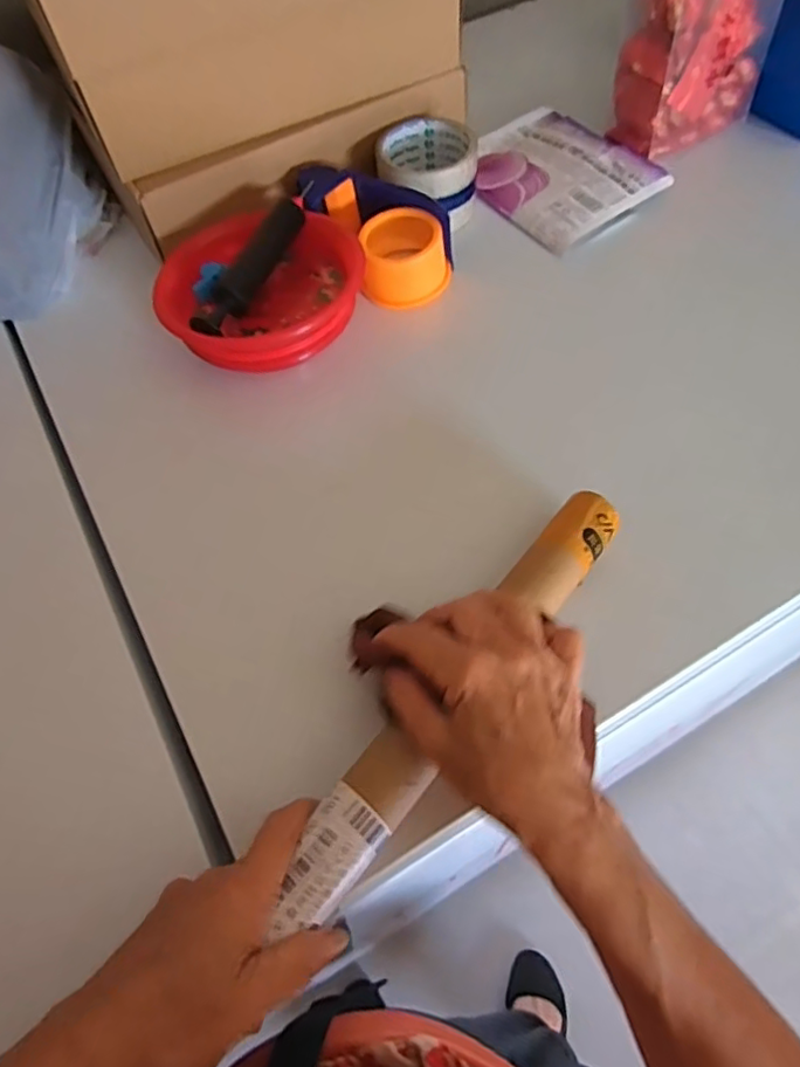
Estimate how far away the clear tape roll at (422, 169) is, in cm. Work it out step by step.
Endpoints: (451, 120), (451, 231)
Physical span ≈ 9.9 cm
Apparent span = 231 − 120 = 111 px
Focal length ≈ 670 px
Depth = focal length × physical span / apparent span = 670 × 9.9 / 111 = 59.8 cm
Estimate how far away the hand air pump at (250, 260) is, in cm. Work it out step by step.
Endpoints: (312, 185), (201, 332)
Physical span ≈ 14.8 cm
Apparent span = √((312 − 201)² + (332 − 185)²) = 184 px
Depth = focal length × physical span / apparent span = 670 × 14.8 / 184 = 53.9 cm
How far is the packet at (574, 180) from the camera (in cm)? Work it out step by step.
Endpoints: (480, 139), (625, 215)
Physical span ≈ 15.3 cm
Apparent span = √((625 − 480)² + (215 − 139)²) = 164 px
Depth = focal length × physical span / apparent span = 670 × 15.3 / 164 = 62.5 cm
